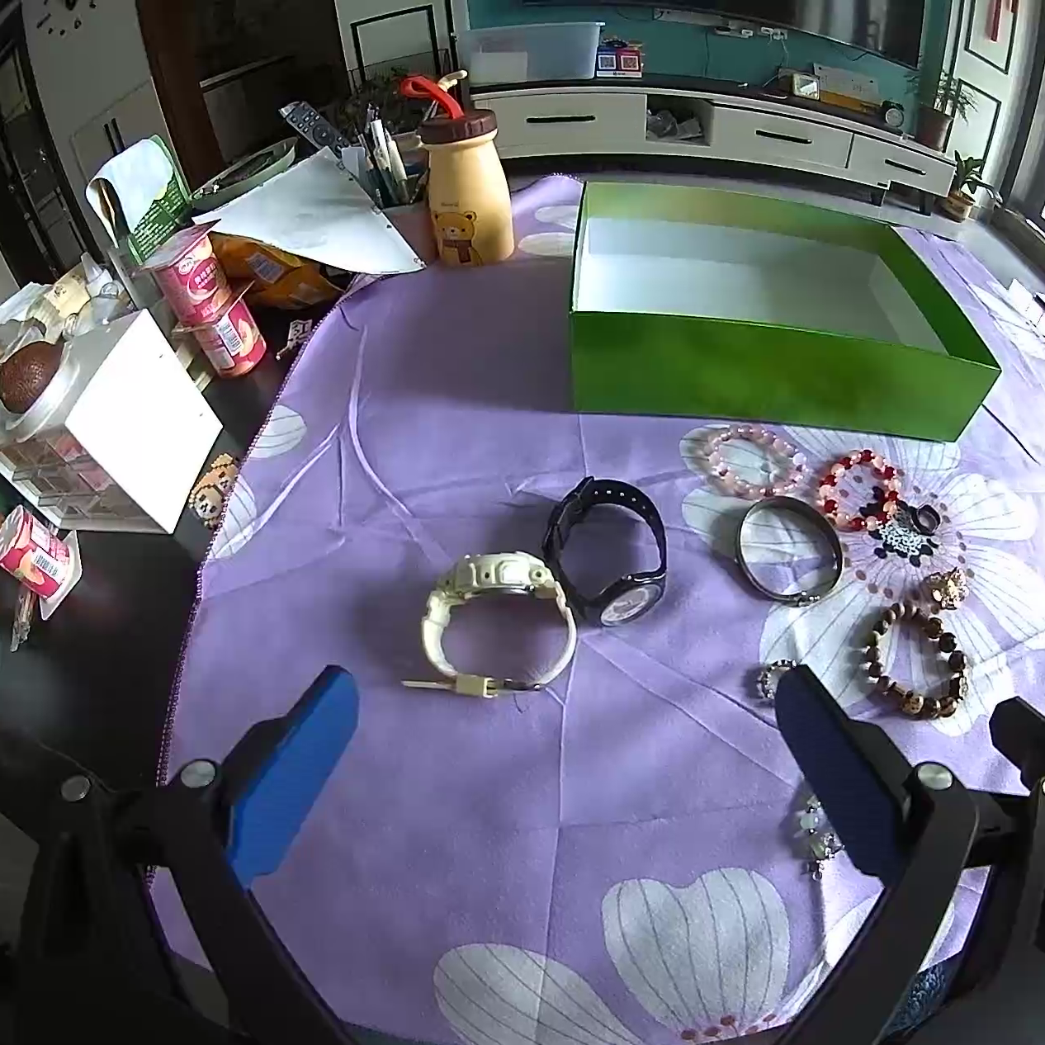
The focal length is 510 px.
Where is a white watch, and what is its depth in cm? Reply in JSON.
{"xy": [512, 571], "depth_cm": 20.2}
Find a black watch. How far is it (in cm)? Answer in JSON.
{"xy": [635, 593], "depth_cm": 21.4}
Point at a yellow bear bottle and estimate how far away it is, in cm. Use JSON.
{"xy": [465, 187], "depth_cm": 33.9}
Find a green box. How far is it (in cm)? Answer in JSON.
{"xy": [709, 303], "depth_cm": 35.9}
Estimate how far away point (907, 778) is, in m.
0.063
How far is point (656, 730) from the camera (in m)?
0.202
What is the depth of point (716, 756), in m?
0.194
